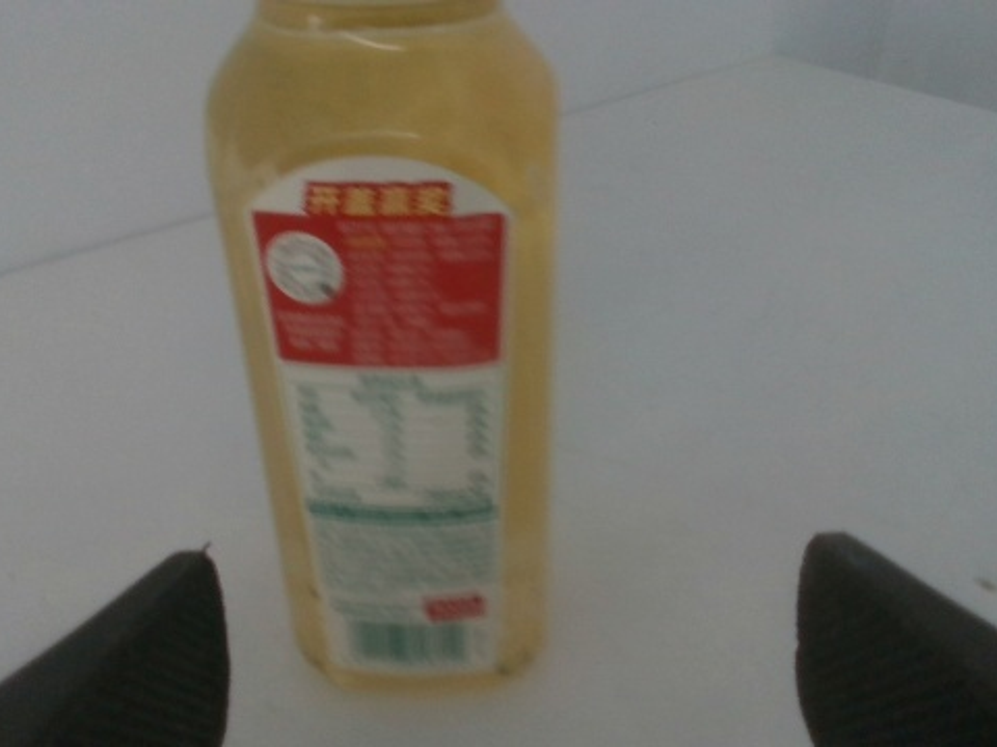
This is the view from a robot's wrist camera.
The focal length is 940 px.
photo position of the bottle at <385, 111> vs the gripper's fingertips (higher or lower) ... higher
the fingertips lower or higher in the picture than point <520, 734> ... higher
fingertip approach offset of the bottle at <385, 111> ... 4.9 centimeters
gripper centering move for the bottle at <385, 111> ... 1.8 centimeters left; 5.5 centimeters up
